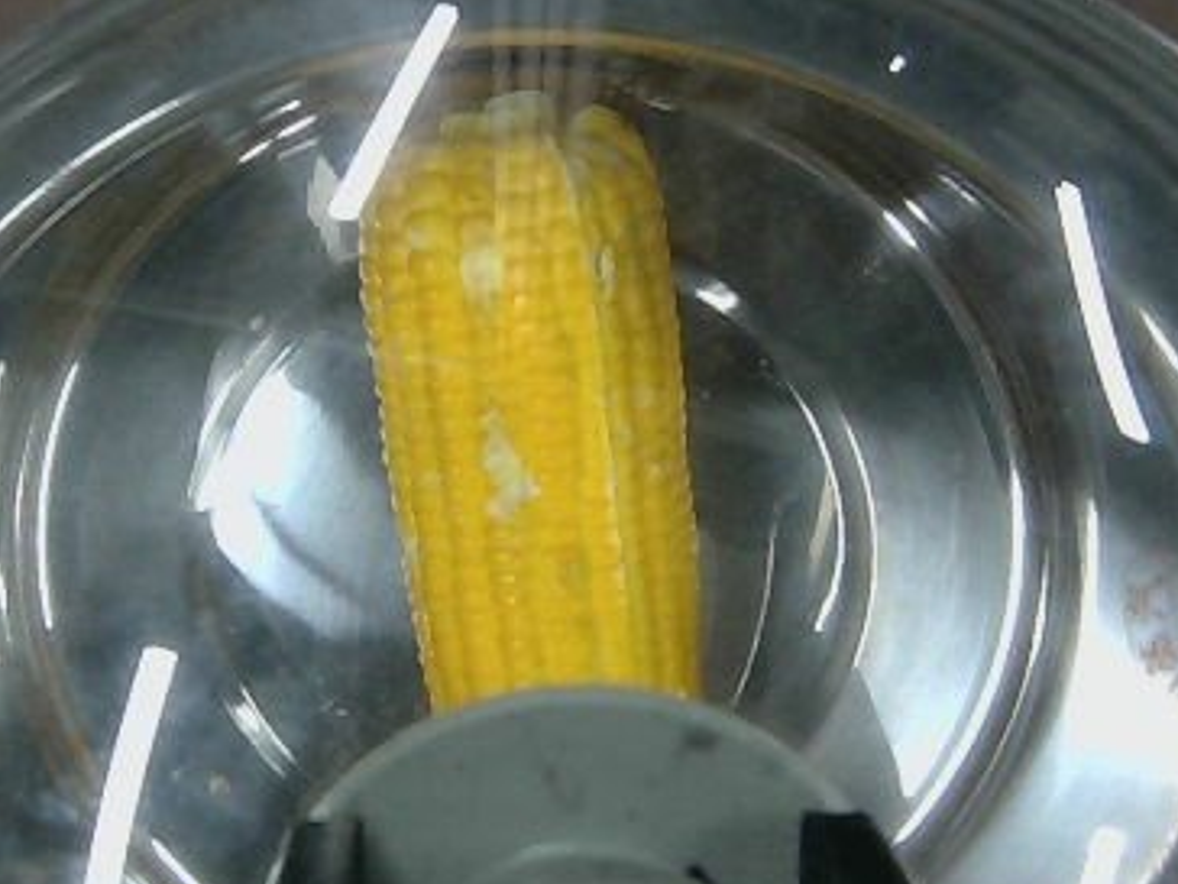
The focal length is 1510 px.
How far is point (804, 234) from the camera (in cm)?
25.2
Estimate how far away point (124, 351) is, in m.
0.263
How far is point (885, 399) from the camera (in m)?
0.276
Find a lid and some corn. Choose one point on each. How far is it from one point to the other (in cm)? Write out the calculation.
Lid: pixel (982, 393), depth ≈ 25.7 cm
Corn: pixel (529, 422), depth ≈ 23.6 cm
Offset in the image plane ≈ 7.8 cm
Depth offset = 25.7 - 23.6 = 2.1 cm
Distance = sqrt(offset in the image plane^2 + depth offset^2) = sqrt(7.8^2 + 2.1^2) = 8.1 cm
